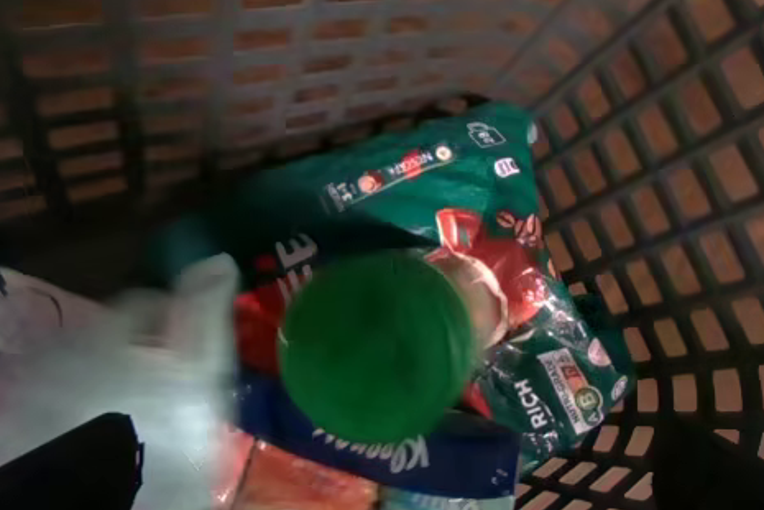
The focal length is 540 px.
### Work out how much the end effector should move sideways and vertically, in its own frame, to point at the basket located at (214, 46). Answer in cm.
Left: 6.5 centimetres; up: 5.5 centimetres.

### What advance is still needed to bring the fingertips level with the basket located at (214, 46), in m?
Around 0.136 metres.

